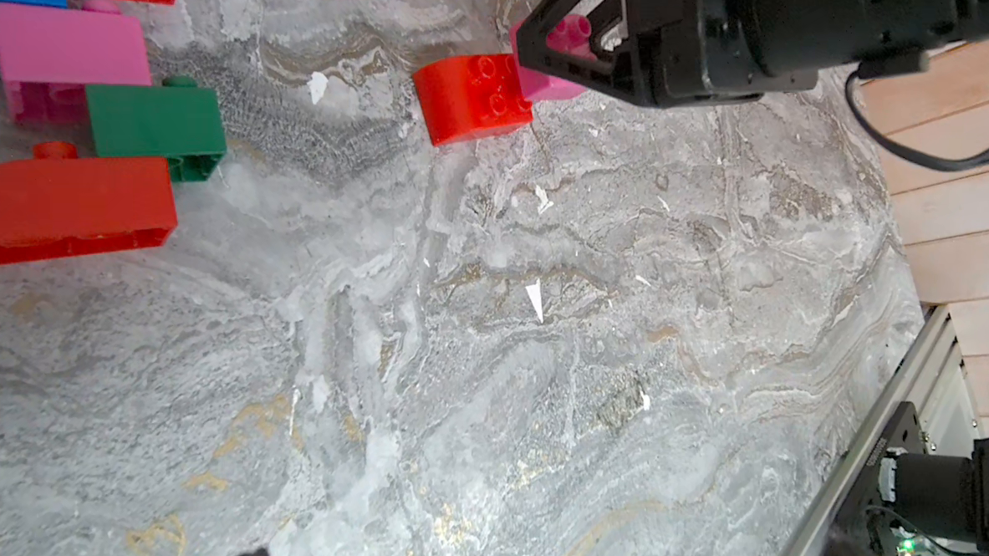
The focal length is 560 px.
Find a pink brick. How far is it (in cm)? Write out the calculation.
Location: (62, 49)
Edges: (69, 9), (72, 122)
Apparent span = sqrt((72 - 69)^2 + (122 - 9)^2) = 113 px
Real span: about 3.0 cm
Depth = focal length * real span / apparent span = 560 * 3.0 / 113 = 14.9 cm
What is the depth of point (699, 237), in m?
0.373
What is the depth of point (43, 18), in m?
0.148
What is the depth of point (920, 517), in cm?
45.6
